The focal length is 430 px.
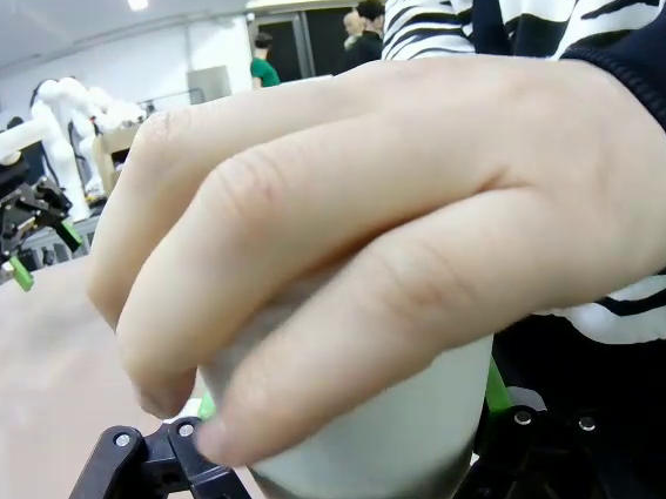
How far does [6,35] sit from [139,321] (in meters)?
5.285

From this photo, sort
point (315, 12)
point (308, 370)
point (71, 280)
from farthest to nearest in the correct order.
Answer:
point (315, 12) > point (71, 280) > point (308, 370)

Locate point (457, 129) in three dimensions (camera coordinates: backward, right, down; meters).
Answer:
(-0.082, 0.025, -0.024)

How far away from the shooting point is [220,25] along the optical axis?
566.0 centimetres

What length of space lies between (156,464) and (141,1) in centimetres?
532.0

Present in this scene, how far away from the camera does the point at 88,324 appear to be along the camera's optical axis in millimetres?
487

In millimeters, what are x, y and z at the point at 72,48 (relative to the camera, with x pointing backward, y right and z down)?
(-4937, -3807, -2930)

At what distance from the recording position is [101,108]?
200.3cm

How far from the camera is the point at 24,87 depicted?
4794mm

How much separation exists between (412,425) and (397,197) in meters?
0.055

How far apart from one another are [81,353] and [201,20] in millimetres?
6441

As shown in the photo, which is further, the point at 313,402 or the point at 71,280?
the point at 71,280

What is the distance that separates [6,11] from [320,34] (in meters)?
4.742

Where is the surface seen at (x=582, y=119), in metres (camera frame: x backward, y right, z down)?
(-0.087, 0.059, -0.031)

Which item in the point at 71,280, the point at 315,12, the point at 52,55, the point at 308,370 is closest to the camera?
the point at 308,370

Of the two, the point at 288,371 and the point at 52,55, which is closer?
the point at 288,371

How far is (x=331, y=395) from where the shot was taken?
77mm

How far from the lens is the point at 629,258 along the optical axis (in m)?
0.084

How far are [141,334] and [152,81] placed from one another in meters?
6.506

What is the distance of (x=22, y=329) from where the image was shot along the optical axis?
0.501 metres

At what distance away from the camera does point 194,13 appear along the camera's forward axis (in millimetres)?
5274

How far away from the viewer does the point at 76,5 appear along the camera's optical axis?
3.299m

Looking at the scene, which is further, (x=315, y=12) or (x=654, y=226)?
(x=315, y=12)
